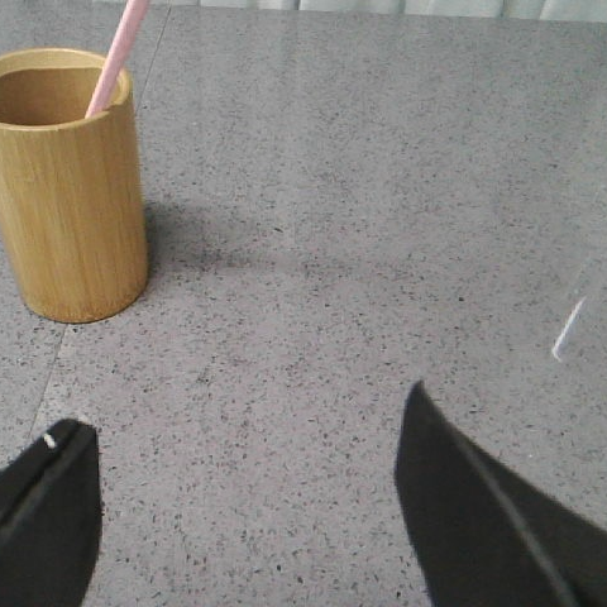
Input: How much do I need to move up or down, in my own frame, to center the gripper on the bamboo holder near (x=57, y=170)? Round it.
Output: up: 0.02 metres
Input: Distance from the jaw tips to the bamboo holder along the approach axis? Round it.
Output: 0.19 metres
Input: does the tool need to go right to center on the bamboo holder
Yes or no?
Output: no
